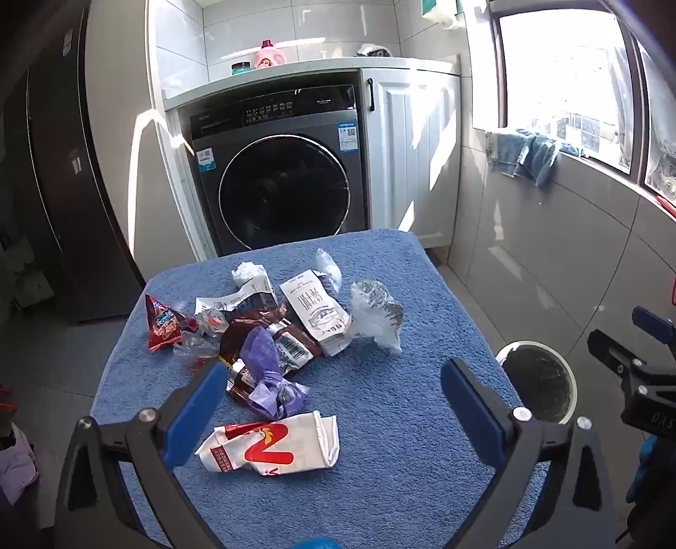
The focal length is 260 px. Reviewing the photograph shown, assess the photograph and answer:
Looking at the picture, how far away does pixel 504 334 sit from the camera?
823 mm

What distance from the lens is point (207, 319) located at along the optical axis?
29.2 centimetres

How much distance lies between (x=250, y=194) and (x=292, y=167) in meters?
0.18

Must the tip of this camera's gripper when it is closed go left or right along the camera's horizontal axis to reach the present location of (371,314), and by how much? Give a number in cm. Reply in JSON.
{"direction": "right", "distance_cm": 3.7}

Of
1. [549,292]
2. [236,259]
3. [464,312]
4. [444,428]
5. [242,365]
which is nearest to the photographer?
[444,428]

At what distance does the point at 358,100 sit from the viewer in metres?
0.75

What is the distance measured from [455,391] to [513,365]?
62.3 cm

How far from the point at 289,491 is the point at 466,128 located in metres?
1.16

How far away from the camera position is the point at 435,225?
3.577 ft

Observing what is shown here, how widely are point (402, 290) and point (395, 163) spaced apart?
0.71m

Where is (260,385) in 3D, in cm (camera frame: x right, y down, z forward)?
(-6.8, 9.3, 22.0)

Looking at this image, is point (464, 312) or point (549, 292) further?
point (549, 292)

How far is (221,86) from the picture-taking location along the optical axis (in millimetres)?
634

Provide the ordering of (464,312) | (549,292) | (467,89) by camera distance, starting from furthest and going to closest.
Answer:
(467,89) → (549,292) → (464,312)

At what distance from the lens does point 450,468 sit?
18.1 cm

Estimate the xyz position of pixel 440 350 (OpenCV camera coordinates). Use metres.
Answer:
(0.131, 0.081, 0.295)

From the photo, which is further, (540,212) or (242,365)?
(540,212)

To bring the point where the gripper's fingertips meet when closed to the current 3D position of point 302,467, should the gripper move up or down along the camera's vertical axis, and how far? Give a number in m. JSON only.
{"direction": "down", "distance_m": 0.125}

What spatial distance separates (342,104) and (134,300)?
1329 millimetres

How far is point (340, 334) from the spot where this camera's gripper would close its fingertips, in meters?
0.17

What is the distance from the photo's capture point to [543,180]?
1.595 ft

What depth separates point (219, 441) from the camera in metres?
0.20

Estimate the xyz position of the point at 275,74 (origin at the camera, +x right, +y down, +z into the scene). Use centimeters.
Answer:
(-19.7, -70.5, 64.5)

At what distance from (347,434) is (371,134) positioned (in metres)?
0.92

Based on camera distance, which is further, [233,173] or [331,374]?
[233,173]

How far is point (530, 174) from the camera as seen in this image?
1.754 ft

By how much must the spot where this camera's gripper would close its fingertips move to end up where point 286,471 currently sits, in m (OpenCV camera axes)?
(-0.043, 0.134, 0.057)
